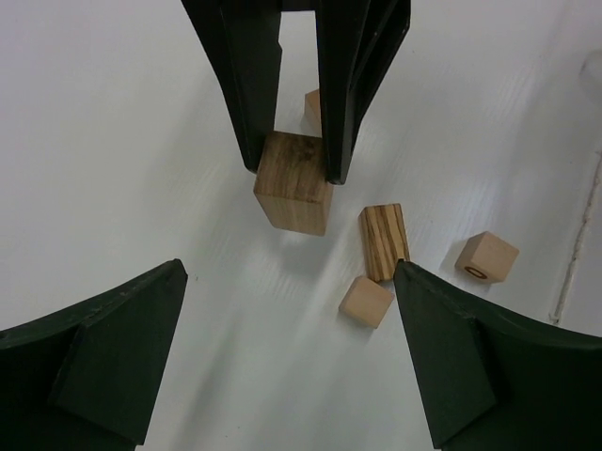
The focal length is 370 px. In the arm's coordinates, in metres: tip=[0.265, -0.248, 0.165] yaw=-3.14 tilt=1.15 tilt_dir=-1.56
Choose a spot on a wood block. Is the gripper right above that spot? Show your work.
Wood block: at (293, 192)
Where the gripper would land: (300, 301)
Gap right in the image ≈ 0.003 m
Gap up in the image ≈ 0.031 m
Image right, in the arm's axes = (cos(yaw), sin(yaw)) = (cos(-3.14), sin(-3.14)) = (-1.000, -0.002)
Image up, in the arm's axes = (-sin(yaw), cos(yaw)) = (0.002, -1.000)
Move = gap right × image right + gap up × image up = 0.003 × (-1.000, -0.002) + 0.031 × (0.002, -1.000) = (-0.003, -0.031) m
Goal = tip + move = (0.265, -0.248) + (-0.003, -0.031) = (0.262, -0.279) m
Distance to move = √((-0.003)² + (-0.031)²) = 0.031 m
Lined up (within 0.02 m)? 0.031 ≥ 0.02, so no
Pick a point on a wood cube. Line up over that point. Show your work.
Wood cube: at (367, 301)
Where the gripper would land: (300, 301)
Gap right in the image ≈ 0.050 m
Gap up in the image ≈ -0.002 m
Image right, in the arm's axes = (cos(yaw), sin(yaw)) = (cos(-3.14), sin(-3.14)) = (-1.000, -0.002)
Image up, in the arm's axes = (-sin(yaw), cos(yaw)) = (0.002, -1.000)
Move = gap right × image right + gap up × image up = 0.050 × (-1.000, -0.002) + (-0.002) × (0.002, -1.000) = (-0.050, 0.002) m
Goal = tip + move = (0.265, -0.248) + (-0.050, 0.002) = (0.215, -0.246) m
Distance to move = √((-0.050)² + 0.002²) = 0.050 m
Already lined up (within 0.02 m)? 0.050 ≥ 0.02, so no
